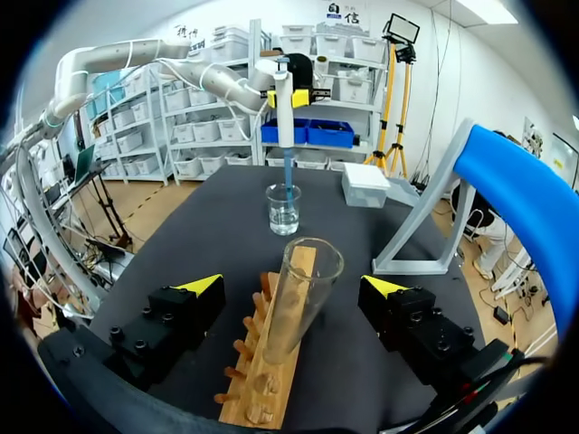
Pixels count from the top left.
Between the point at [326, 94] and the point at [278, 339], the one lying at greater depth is the point at [326, 94].
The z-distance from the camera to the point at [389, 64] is 109.7 centimeters.
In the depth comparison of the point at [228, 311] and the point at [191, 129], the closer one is the point at [228, 311].
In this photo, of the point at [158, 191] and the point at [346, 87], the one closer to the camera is the point at [346, 87].
